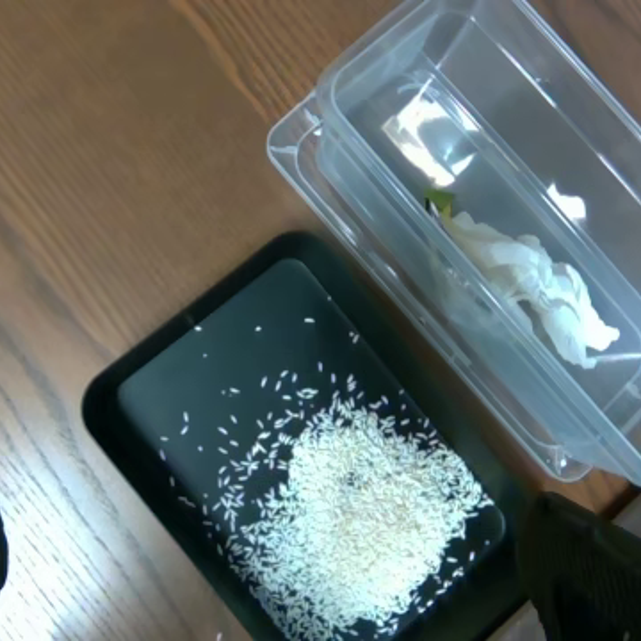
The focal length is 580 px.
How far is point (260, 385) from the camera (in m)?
0.39
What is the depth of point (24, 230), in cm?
39.2
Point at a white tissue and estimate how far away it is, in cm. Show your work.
Position in the image: (535, 282)
Edges: (454, 217), (608, 347)
Apparent span = sqrt((608 - 454)^2 + (347 - 217)^2) = 202 px
Physical span ≈ 13.4 cm
Distance from the camera = focal length * physical span / apparent span = 580 * 13.4 / 202 = 38.5 cm
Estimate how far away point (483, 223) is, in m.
0.42
